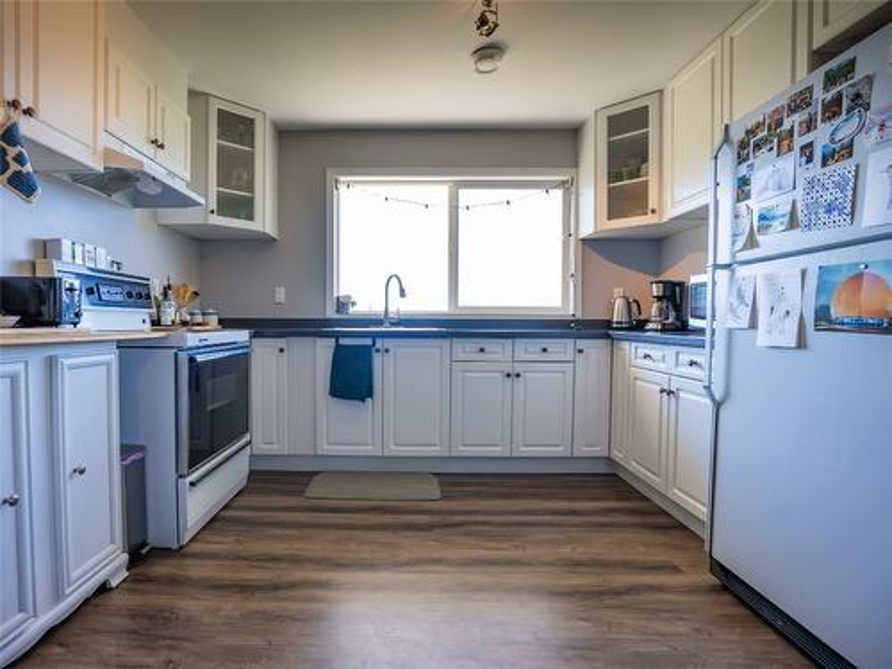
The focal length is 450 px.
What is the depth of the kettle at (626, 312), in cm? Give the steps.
Endpoints: (625, 294), (625, 328)
True span ≈ 23.2 cm
Span in the image = 328 - 294 = 34 px
Depth = focal length · true span / span in the image = 450 · 23.2 / 34 = 307.1 cm
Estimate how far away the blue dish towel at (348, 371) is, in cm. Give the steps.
Endpoints: (351, 343), (351, 401)
True span ≈ 36.3 cm
Span in the image = 401 - 343 = 58 px
Depth = focal length · true span / span in the image = 450 · 36.3 / 58 = 281.6 cm
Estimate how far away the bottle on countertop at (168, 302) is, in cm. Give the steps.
Endpoints: (168, 278), (168, 326)
True span ≈ 27.9 cm
Span in the image = 326 - 278 = 48 px
Depth = focal length · true span / span in the image = 450 · 27.9 / 48 = 261.6 cm
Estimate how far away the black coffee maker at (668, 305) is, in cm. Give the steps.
Endpoints: (665, 279), (665, 331)
True span ≈ 32.2 cm
Span in the image = 331 - 279 = 52 px
Depth = focal length · true span / span in the image = 450 · 32.2 / 52 = 278.7 cm
